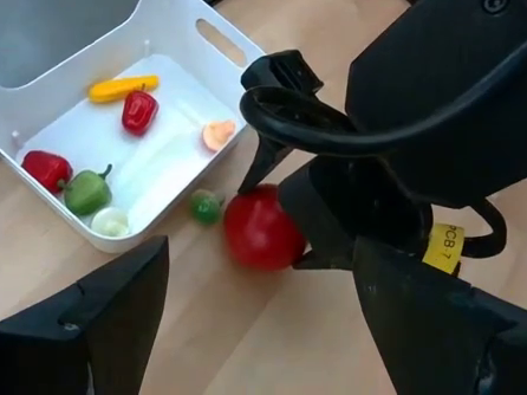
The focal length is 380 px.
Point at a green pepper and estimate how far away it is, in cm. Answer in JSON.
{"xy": [207, 201], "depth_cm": 31.5}
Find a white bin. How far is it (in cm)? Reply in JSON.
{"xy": [36, 116], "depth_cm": 30.0}
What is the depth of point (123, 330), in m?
0.07
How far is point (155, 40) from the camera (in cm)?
35.7
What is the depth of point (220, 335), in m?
0.30
